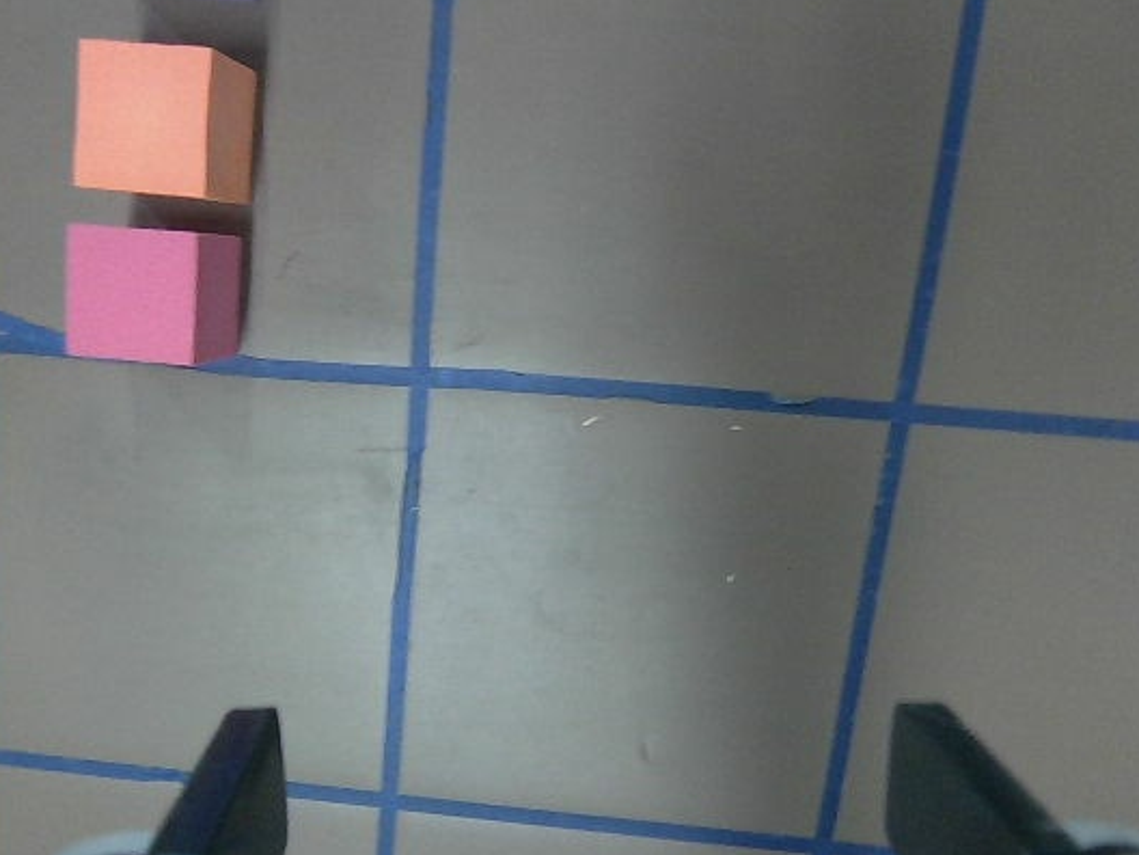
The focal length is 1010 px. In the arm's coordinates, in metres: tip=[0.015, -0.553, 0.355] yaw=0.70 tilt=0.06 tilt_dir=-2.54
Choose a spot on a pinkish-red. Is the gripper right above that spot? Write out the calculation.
Pinkish-red: pixel (156, 294)
Where the gripper would land: (590, 416)
Offset right in the picture ≈ -0.193 m
Offset up in the picture ≈ 0.064 m
Picture right, in the arm's axes = (cos(yaw), sin(yaw)) = (cos(0.70), sin(0.70)) = (0.765, 0.644)
Picture up, in the arm's axes = (-sin(yaw), cos(yaw)) = (-0.644, 0.765)
Move = offset right × picture right + offset up × picture up = -0.193 × (0.765, 0.644) + 0.064 × (-0.644, 0.765) = (-0.189, -0.075) m
New position = tip + move = (0.015, -0.553) + (-0.189, -0.075) = (-0.174, -0.628) m
Distance to move = √((-0.189)² + (-0.075)²) = 0.203 m
Lined up (within 0.02 m)? 0.203 ≥ 0.02, so no
